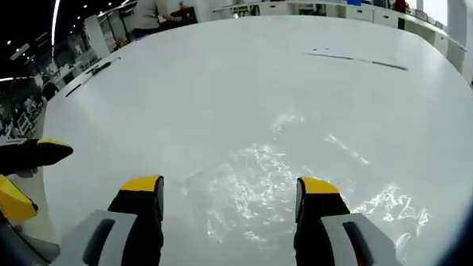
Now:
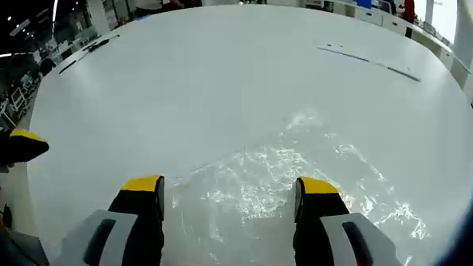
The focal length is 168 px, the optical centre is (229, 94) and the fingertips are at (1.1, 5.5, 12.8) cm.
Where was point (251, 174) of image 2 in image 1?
[248, 176]
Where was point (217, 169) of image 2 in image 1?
[214, 172]
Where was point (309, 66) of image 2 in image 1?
[299, 72]
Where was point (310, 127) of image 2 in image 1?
[301, 128]
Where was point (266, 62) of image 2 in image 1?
[258, 72]
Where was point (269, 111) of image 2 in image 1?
[262, 118]
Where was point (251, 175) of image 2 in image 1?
[248, 177]
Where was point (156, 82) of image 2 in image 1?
[160, 98]
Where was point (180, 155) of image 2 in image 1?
[182, 163]
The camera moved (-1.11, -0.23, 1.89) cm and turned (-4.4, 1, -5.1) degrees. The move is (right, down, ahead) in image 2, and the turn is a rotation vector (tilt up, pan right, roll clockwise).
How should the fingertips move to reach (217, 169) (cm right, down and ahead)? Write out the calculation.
Same point in image 1: (214, 172)
Lens distortion: too large to triangulate
Estimated depth ≈ 14.2 cm
Right of the camera ≈ -1.1 cm
Down from the camera ≈ 6.8 cm
From the fingertips = (right, down, depth) - fingertips = (-1.1, 6.8, 14.2) - (1.1, 5.5, 12.8) = (-2.2, 1.3, 1.4) cm
Would the fingertips close on that exact spot? maybe
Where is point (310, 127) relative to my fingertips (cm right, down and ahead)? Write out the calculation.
Same point in image 1: (301, 128)
Lens distortion: too large to triangulate
Estimated depth ≈ 16.7 cm
Right of the camera ≈ 9.0 cm
Down from the camera ≈ 3.5 cm
From the fingertips = (right, down, depth) - fingertips = (9.0, 3.5, 16.7) - (1.1, 5.5, 12.8) = (7.9, -2.0, 3.9) cm
Would the fingertips close on that exact spot? no
